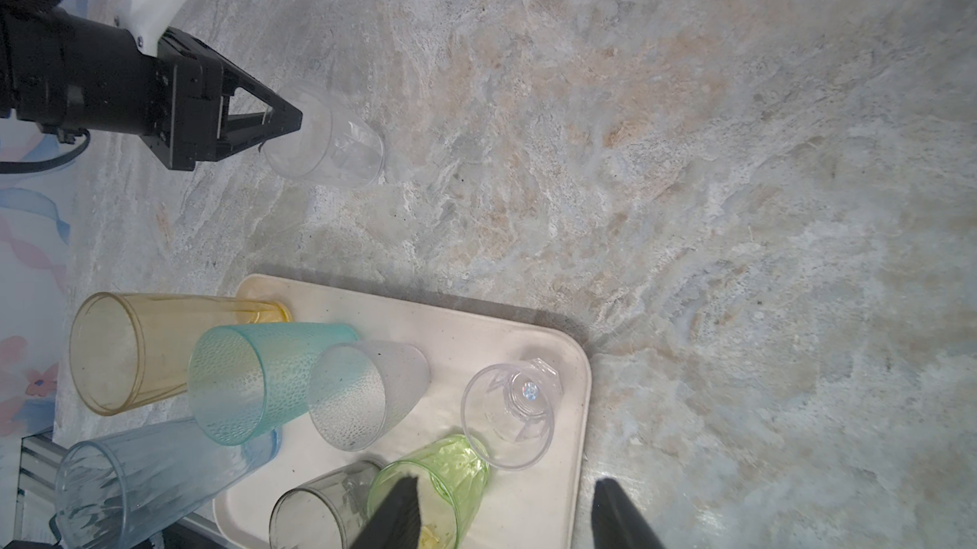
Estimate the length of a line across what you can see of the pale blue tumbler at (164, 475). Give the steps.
Physical span ≈ 7.7 cm
Edges: (136, 429), (187, 513)
Apparent span = sqrt((187 - 136)^2 + (513 - 429)^2) = 98 px
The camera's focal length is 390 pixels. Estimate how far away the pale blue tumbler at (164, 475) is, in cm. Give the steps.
Depth = focal length * physical span / apparent span = 390 * 7.7 / 98 = 30.6 cm
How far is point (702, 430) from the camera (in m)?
0.286
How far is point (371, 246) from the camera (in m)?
0.384
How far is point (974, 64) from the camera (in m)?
0.240
